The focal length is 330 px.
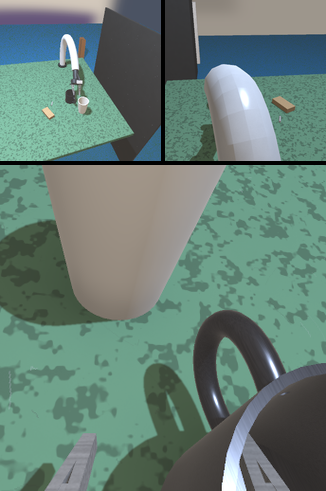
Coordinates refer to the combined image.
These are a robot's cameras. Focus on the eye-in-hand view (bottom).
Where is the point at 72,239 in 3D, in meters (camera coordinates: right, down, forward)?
(-0.036, -0.036, 0.132)

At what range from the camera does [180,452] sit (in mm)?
154

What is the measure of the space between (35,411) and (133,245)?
3.42 inches

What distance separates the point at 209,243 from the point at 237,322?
5.11 inches

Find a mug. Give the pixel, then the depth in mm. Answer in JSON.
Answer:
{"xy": [314, 446], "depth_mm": 137}

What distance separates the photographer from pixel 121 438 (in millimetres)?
152

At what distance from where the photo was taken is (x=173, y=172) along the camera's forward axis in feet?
0.317

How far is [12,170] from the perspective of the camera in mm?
228

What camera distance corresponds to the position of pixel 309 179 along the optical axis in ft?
0.951

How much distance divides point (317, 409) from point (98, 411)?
9.2cm

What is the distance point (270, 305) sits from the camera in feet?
0.683

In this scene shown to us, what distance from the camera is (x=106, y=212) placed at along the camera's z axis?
4.32 inches

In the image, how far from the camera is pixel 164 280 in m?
0.165

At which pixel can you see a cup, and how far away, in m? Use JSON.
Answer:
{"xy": [127, 176], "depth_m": 0.095}

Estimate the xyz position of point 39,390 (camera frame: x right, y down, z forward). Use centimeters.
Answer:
(-5.8, 2.9, 15.6)
